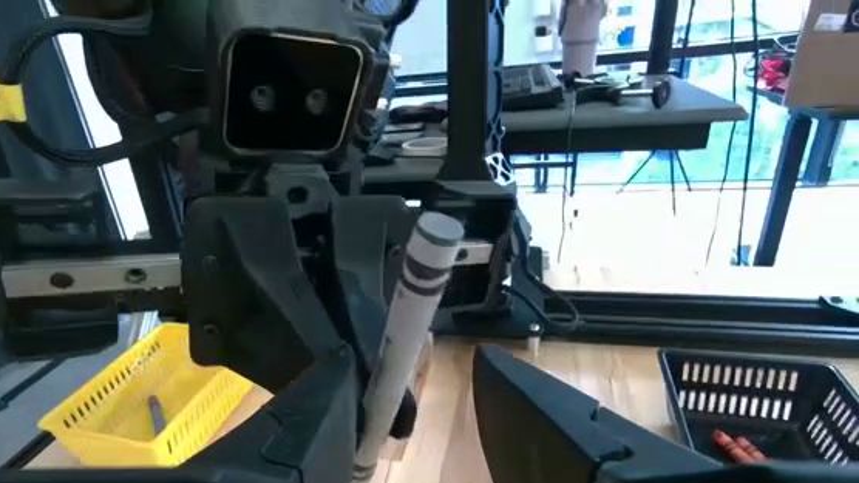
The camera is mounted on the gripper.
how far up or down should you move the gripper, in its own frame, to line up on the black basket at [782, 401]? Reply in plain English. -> The up/down offset of the black basket at [782, 401] from the tool axis, in the gripper's own frame, is 0.162 m down.
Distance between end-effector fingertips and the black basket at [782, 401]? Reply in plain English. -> The Euclidean distance from the gripper fingertips to the black basket at [782, 401] is 0.401 m.
